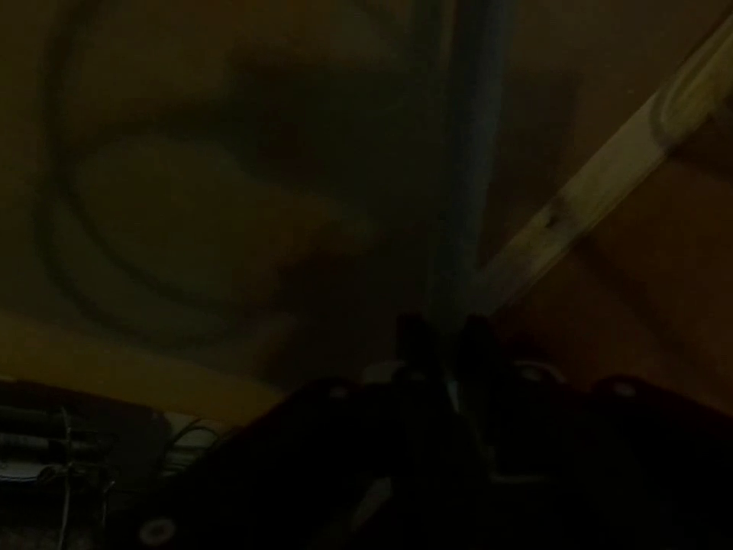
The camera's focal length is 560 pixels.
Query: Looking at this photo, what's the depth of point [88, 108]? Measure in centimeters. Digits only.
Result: 19.5
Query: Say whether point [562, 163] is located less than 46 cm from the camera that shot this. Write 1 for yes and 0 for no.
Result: 1
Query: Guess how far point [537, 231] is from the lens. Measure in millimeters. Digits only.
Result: 313
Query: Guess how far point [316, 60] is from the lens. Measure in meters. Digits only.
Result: 0.213
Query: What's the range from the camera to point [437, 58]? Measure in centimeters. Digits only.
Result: 22.9
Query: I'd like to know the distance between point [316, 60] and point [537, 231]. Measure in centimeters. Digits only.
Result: 16.2
